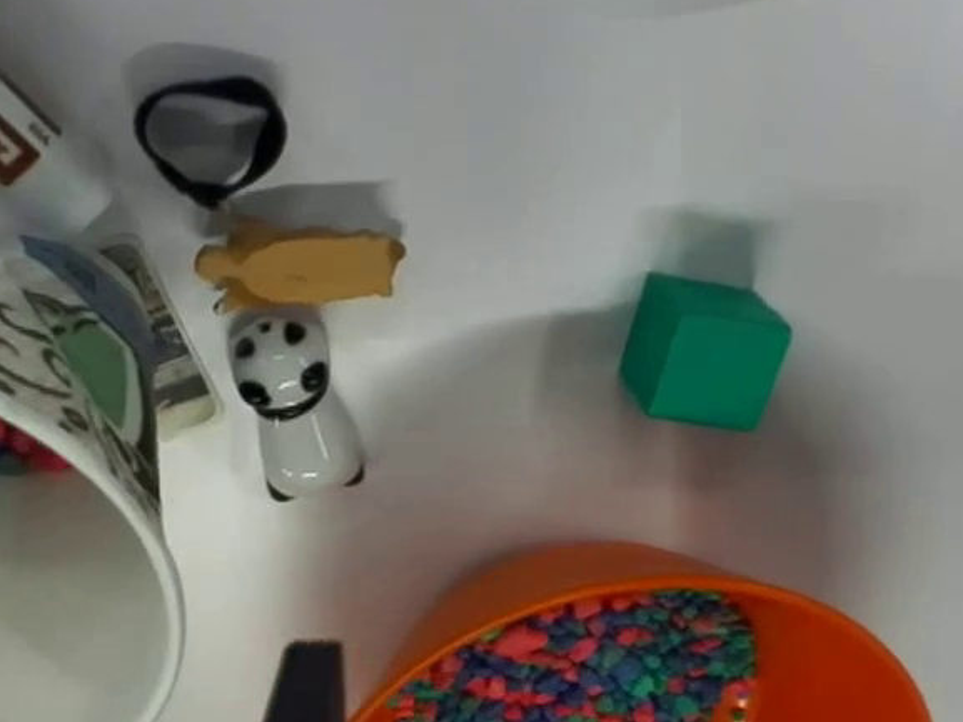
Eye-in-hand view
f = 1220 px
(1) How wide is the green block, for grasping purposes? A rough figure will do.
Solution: From the image, the width of the green block is estimated at 39 mm.
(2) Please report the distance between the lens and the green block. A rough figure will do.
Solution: The green block has a depth from the camera of 301 mm.
